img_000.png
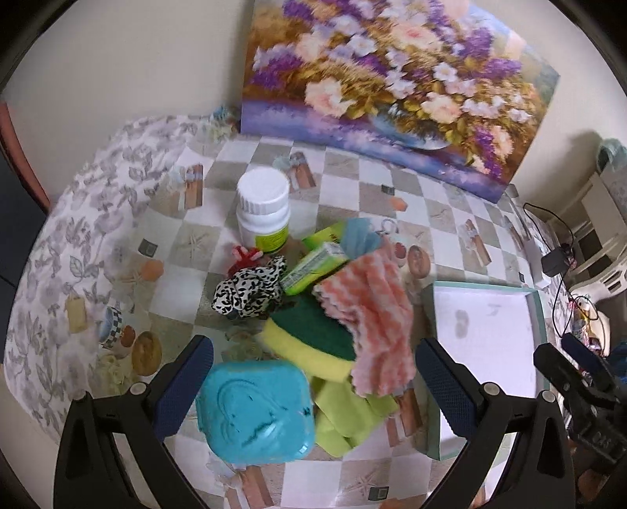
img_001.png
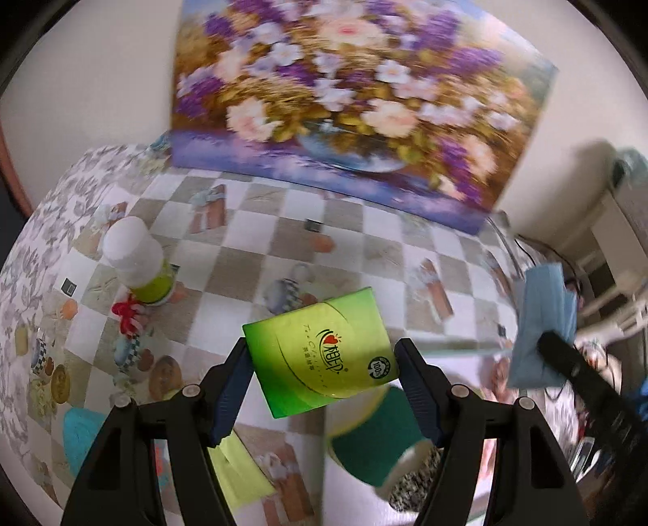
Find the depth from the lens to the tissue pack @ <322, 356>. Close to 106 millimetres.
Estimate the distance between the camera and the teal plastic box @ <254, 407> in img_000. Depth: 146 millimetres.
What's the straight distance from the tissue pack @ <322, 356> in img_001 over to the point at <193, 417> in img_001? They're about 61 millimetres apart.
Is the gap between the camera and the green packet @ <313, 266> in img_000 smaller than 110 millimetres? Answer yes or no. No.
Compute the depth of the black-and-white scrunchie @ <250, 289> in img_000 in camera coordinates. 230 millimetres.
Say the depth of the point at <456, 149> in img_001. Its depth is about 311 millimetres.
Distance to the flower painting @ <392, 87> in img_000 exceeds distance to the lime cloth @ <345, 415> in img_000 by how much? Approximately 91 millimetres.
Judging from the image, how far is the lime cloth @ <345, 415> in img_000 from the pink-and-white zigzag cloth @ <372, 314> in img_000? My estimate is 113 millimetres.
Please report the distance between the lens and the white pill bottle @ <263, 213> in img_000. It's roughly 221 millimetres from the lens.
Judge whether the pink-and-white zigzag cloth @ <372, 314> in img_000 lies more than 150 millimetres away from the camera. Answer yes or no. Yes.
